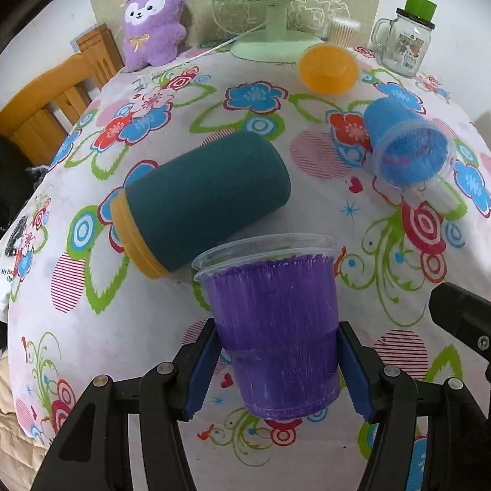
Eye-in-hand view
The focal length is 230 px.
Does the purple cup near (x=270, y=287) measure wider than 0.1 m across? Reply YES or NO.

NO

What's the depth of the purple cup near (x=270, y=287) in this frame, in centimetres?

Depth: 8.9 cm.

